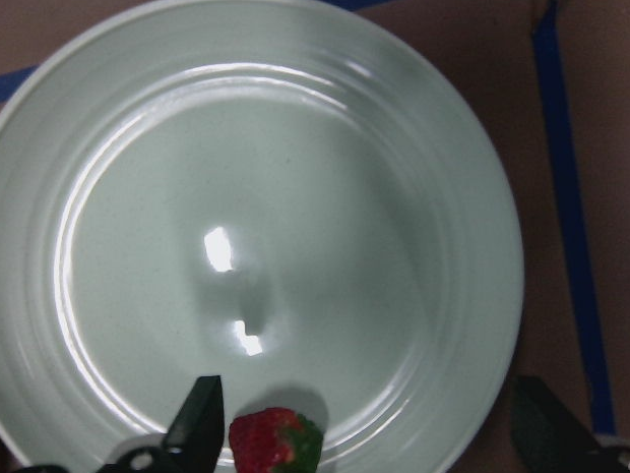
What's the depth to point column 556, row 223? (Unit: millimetres) A rough figure will do. Just the number.
Answer: 190
which one is more distant point column 359, row 27 or point column 138, row 253
Answer: point column 138, row 253
depth of point column 400, row 246
(Unit: millimetres) A rough figure will do. Just the number.
Answer: 185
Say the depth of point column 69, row 132. (Unit: millimetres) A rough figure will do. Just the number.
Answer: 170
Quick check: how far is point column 359, row 27 from point column 138, row 253? (Unit: millimetres) A rough figure will do. Just the number.
Answer: 115
